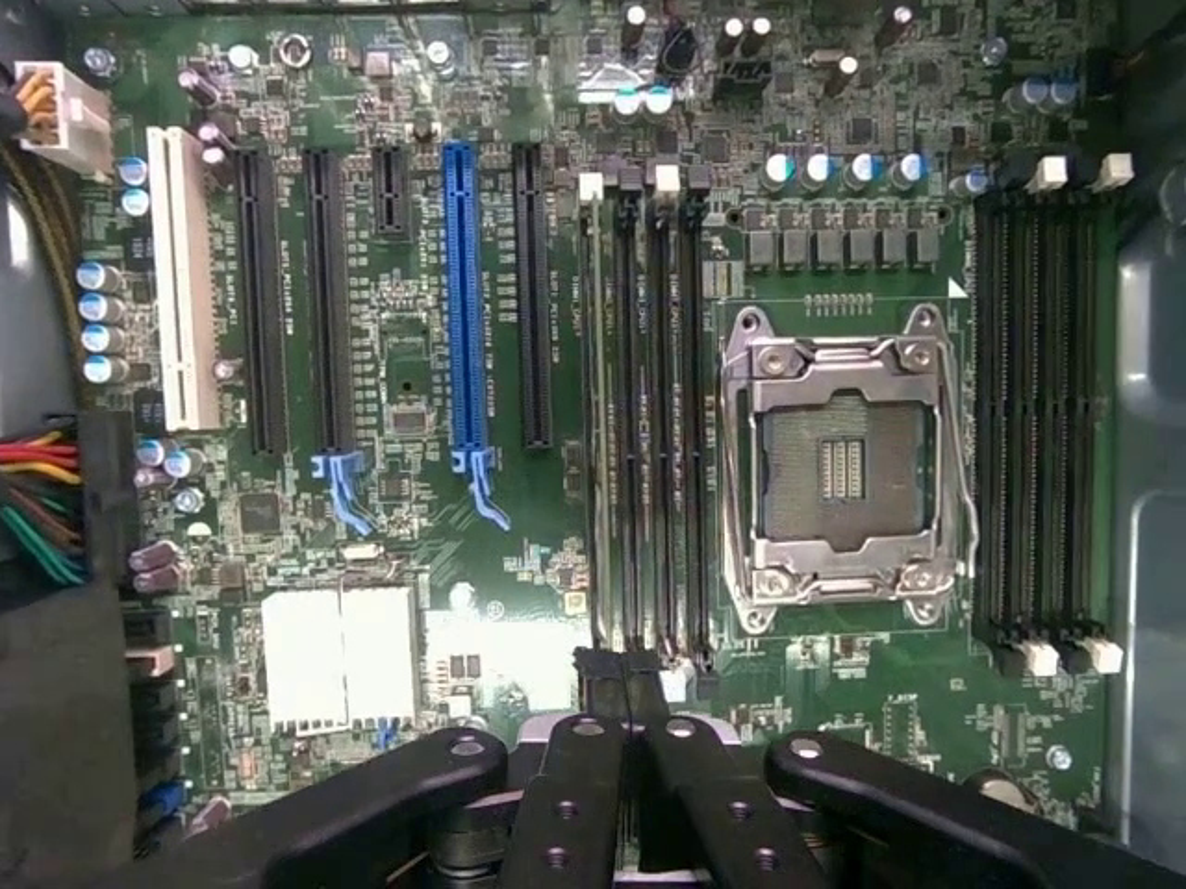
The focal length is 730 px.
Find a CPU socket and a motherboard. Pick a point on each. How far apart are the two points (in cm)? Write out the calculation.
CPU socket: pixel (845, 500), depth ≈ 23.1 cm
Motherboard: pixel (673, 328), depth ≈ 22.7 cm
Gap in the image plane ≈ 7.7 cm
Depth gap = 23.1 - 22.7 = 0.4 cm
Total distance = √(gap in the image plane² + depth gap²) = √(7.7² + 0.4²) = 7.7 cm
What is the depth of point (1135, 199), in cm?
22.5
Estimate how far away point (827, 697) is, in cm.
23.8
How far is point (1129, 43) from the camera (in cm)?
22.4
